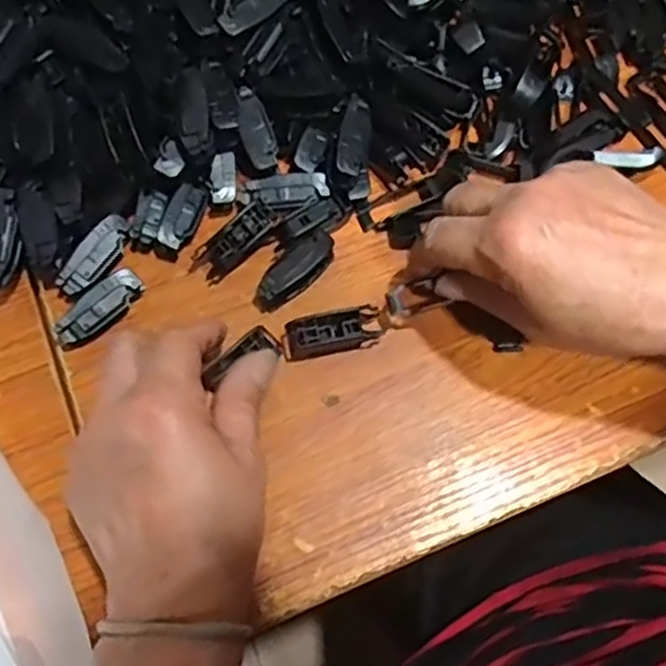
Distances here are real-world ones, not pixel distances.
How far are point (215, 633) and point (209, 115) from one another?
0.246 meters

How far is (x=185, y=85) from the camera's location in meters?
0.359

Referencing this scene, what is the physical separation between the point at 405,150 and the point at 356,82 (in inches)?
1.76

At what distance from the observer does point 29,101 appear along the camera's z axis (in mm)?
356

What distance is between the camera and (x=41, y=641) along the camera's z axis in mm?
317

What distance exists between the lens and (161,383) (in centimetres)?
27.6

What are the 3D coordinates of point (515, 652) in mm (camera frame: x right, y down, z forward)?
(96, 169, 370)

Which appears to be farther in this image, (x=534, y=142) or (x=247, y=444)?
(x=534, y=142)

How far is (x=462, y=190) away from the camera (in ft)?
1.065

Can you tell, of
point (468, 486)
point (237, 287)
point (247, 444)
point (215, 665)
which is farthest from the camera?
point (237, 287)

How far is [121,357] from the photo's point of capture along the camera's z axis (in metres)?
0.303

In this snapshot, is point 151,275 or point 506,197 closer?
point 506,197

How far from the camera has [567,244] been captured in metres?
0.277

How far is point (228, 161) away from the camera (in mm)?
383

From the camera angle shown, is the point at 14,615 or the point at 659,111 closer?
the point at 14,615

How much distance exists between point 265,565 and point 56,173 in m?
0.224

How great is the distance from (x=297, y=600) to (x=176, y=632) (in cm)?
8.3

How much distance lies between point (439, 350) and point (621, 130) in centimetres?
16.6

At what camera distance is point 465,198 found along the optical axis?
0.321 m

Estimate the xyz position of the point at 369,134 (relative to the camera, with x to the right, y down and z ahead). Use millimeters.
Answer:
(20, -108, 383)

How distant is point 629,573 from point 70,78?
416 mm

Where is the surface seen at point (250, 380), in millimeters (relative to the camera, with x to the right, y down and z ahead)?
(-38, 21, 319)

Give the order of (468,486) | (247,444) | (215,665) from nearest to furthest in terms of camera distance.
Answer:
(215,665) < (247,444) < (468,486)
